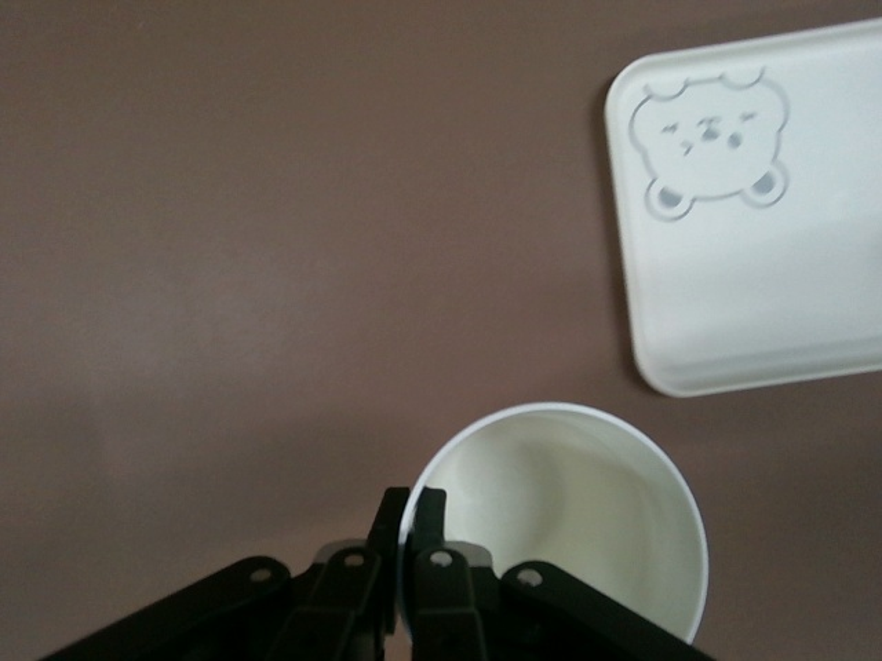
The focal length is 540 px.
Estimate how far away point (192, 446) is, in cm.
37.5
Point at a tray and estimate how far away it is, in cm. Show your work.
Pixel: (746, 143)
Endpoints: (740, 41), (781, 382)
Size in the image = sqrt((781 - 740)**2 + (382 - 41)**2) = 343 px
Physical size ~ 22.5 cm
Depth = focal length * physical size / size in the image = 540 * 22.5 / 343 = 35.4 cm
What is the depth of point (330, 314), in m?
0.366
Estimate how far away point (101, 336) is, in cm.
37.2
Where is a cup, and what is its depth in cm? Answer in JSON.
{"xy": [556, 482], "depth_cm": 21.0}
